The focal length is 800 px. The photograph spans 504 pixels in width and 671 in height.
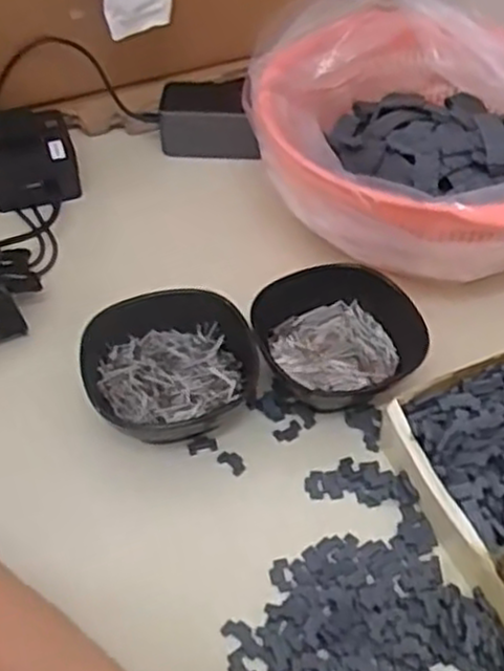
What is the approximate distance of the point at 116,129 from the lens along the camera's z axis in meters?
0.729

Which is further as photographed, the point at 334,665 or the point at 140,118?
the point at 140,118

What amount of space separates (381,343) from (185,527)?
0.180m

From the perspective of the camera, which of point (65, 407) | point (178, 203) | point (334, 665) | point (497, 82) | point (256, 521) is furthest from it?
point (178, 203)

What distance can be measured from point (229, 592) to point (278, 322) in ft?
0.602

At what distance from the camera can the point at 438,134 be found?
0.606m

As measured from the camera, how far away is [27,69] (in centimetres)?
68.6

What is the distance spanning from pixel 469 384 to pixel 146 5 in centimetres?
39.4

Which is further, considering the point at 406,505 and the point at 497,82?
the point at 497,82

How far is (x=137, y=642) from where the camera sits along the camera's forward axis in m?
0.435

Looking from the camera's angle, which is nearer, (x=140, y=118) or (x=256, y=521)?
(x=256, y=521)

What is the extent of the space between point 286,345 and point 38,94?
355mm

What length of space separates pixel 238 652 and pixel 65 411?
18.9cm

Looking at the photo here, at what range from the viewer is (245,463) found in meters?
0.506

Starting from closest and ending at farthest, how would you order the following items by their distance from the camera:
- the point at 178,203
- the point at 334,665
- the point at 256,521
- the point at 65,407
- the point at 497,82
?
the point at 334,665 → the point at 256,521 → the point at 65,407 → the point at 497,82 → the point at 178,203

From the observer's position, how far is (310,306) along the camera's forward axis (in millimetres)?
560

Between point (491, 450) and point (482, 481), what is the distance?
2.4cm

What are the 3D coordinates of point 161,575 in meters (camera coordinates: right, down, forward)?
(-0.050, 0.133, 0.460)

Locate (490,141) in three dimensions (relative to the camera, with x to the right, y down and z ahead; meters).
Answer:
(0.177, -0.144, 0.578)

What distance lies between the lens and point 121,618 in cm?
44.4

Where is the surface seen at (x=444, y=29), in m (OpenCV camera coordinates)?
(0.152, -0.240, 0.607)

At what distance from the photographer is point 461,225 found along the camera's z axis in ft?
1.658

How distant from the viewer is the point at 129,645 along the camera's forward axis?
1.424 feet
